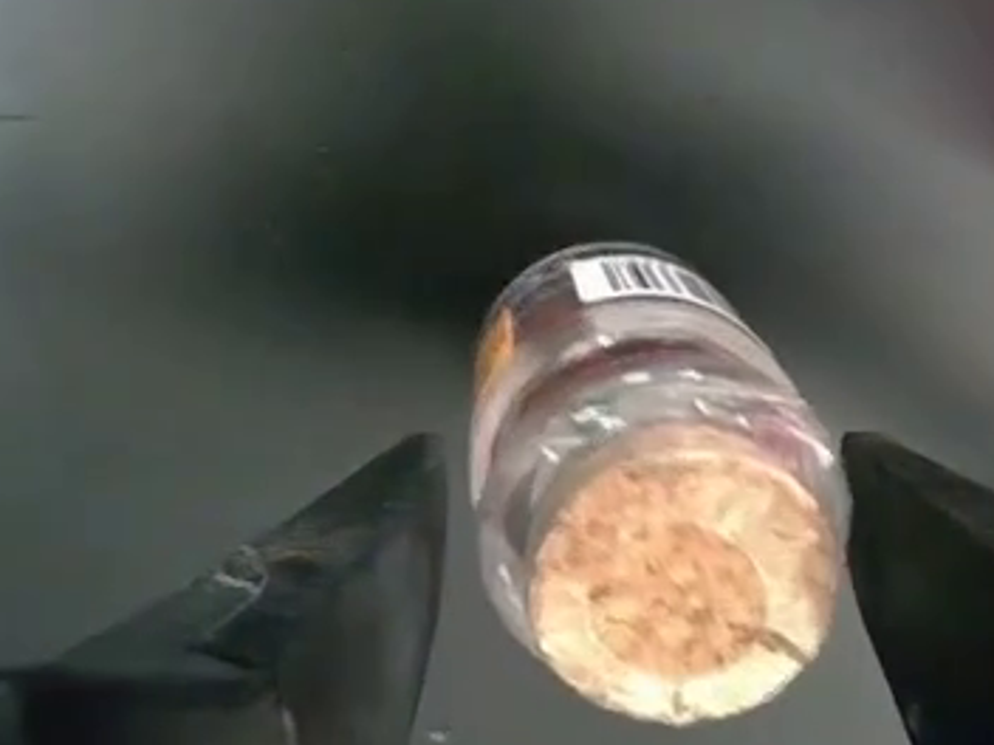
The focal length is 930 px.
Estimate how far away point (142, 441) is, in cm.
14.3
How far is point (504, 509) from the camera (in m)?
0.09
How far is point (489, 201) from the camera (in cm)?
13.6
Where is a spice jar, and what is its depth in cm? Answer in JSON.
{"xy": [659, 498], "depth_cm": 8.7}
